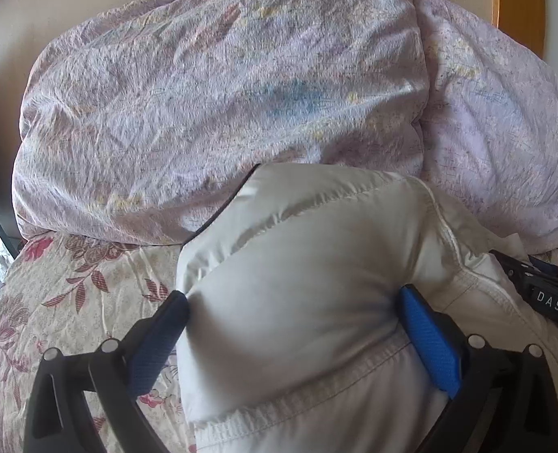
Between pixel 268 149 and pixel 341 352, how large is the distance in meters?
0.167

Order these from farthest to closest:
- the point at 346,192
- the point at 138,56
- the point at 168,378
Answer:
1. the point at 138,56
2. the point at 168,378
3. the point at 346,192

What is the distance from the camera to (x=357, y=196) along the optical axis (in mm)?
117

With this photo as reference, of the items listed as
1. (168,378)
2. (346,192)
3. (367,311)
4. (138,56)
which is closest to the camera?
(367,311)

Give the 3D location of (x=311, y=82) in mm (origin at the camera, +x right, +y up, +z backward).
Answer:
(27, 128, -195)

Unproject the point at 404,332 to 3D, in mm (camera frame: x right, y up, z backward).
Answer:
(56, -48, -95)

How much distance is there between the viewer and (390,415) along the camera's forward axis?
0.070m

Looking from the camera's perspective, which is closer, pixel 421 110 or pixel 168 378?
pixel 168 378

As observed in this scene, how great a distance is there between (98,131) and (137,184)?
0.322ft

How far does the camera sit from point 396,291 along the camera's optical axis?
0.350 ft

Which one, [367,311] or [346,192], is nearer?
[367,311]

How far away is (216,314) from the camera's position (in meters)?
0.100

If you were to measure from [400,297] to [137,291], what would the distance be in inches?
8.98

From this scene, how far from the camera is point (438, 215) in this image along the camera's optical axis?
0.381 feet

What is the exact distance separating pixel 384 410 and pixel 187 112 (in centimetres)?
26.5

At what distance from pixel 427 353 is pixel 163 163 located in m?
0.259

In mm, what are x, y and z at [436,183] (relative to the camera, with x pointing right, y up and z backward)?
(178, 49, -239)

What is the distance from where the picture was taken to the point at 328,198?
0.115 meters

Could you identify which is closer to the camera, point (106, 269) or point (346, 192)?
point (346, 192)

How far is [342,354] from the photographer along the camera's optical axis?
8.7cm

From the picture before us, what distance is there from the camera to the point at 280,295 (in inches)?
3.74

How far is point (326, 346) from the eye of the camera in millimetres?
88

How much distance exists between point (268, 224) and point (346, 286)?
4.3 centimetres
